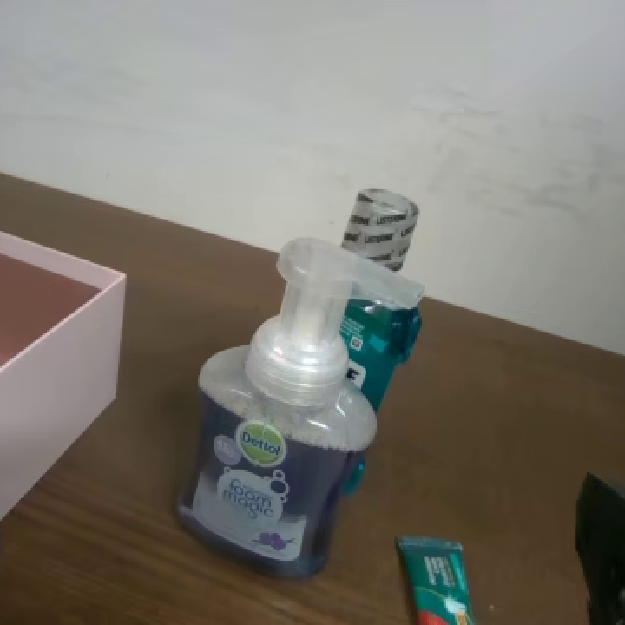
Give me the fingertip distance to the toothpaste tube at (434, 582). 22.9 centimetres
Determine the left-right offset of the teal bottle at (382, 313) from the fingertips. Right: 5.7 centimetres
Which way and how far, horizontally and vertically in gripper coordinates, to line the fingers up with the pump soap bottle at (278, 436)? Right: 0.5 centimetres, down: 7.6 centimetres
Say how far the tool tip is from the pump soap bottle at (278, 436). 14.4 centimetres
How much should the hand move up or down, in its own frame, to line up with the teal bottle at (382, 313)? Down: 4.4 centimetres
